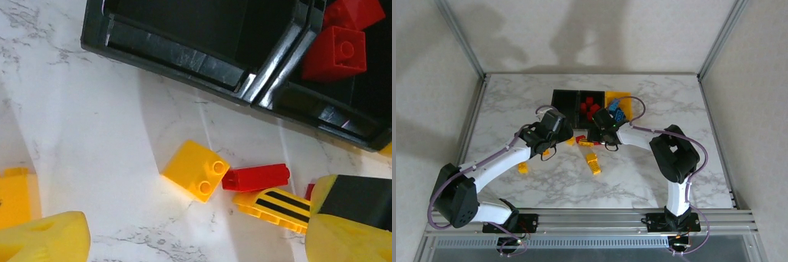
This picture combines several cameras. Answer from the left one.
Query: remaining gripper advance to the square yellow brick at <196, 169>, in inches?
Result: Something like 4 in.
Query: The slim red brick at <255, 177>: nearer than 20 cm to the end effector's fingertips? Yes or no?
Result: yes
